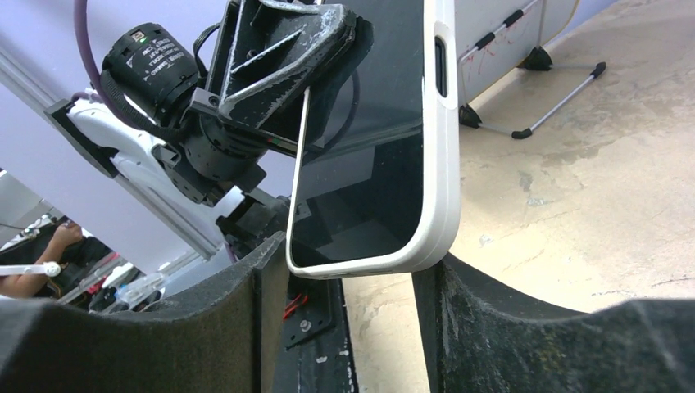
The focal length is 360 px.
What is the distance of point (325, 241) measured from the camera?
11.4cm

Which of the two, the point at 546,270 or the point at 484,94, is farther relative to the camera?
the point at 484,94

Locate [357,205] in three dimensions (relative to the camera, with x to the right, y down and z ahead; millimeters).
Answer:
(1, 1, 105)

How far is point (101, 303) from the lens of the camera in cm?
104.3

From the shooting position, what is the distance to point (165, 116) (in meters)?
0.254

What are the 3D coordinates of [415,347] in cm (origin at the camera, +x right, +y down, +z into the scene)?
(5.9, 13.8, 33.7)

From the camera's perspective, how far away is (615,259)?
29.2cm

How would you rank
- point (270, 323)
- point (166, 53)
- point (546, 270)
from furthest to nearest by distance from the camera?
1. point (546, 270)
2. point (166, 53)
3. point (270, 323)

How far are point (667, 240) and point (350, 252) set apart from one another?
12.04 inches

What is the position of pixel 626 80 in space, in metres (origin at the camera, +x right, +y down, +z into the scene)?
(0.342, -0.153, 0.441)

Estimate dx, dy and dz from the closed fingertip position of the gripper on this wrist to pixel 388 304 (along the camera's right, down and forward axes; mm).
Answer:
(39, 98, 247)

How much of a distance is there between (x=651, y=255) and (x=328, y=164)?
294 millimetres

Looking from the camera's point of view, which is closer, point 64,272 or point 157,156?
point 157,156

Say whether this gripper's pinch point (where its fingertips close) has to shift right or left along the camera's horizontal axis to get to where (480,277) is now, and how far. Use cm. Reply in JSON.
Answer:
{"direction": "right", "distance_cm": 3.5}

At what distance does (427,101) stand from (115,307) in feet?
3.154

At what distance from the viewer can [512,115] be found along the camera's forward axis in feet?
1.724

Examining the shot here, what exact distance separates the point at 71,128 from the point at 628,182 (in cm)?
61.0

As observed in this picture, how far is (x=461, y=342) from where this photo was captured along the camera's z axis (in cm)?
8.0

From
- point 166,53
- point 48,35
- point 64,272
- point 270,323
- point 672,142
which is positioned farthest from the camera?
point 64,272

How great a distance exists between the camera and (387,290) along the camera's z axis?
413 mm

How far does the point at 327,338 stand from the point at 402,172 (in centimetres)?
35.6

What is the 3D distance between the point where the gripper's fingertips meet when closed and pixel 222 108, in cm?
9.0

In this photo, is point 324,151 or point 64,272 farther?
point 64,272

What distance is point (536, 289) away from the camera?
311 millimetres

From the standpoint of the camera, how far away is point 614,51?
1.640 feet

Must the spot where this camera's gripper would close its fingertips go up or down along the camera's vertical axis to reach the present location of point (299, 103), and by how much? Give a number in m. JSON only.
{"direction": "up", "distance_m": 0.062}

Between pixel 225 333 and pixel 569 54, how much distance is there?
665 millimetres
